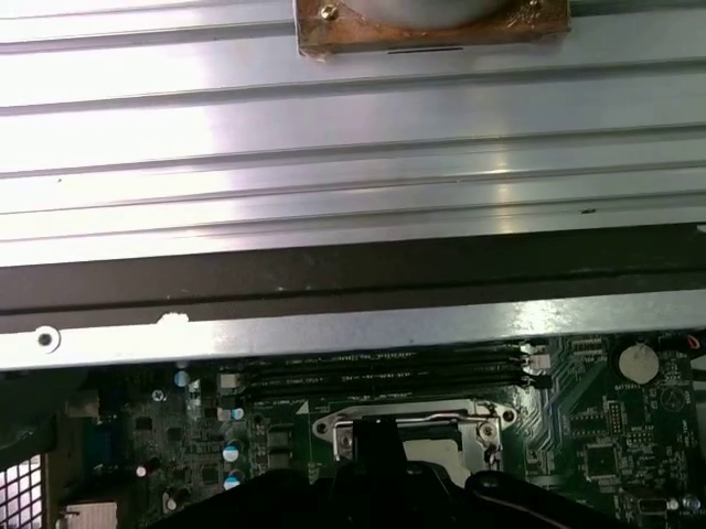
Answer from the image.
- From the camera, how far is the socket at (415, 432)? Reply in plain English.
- The socket at (415, 432) sits about 21.3 centimeters away.
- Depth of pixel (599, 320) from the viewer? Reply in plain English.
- Close to 7.5 centimeters.
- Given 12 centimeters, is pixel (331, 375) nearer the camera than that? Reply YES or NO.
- NO.
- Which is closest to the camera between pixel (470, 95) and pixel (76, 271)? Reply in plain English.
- It looks like pixel (76, 271) is nearer.
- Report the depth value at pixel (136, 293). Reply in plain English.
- 7.6 centimeters.
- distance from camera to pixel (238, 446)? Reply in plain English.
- Looks like 21.5 centimeters.
